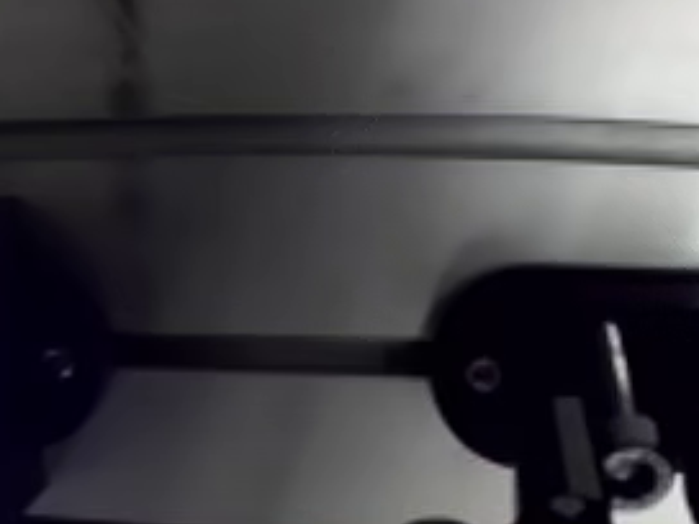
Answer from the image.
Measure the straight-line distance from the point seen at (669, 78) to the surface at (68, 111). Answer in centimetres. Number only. 13.4
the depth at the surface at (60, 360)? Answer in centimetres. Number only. 22.2
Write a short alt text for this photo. Dim, blurry close-up of a grey surface and dark gripper parts
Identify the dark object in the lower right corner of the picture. It looks like a black, rounded mechanical part, probably the gripper's own, with metal fasteners on it.
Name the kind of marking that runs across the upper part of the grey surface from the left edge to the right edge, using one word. Stripe
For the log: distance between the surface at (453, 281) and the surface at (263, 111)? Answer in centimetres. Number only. 5.6
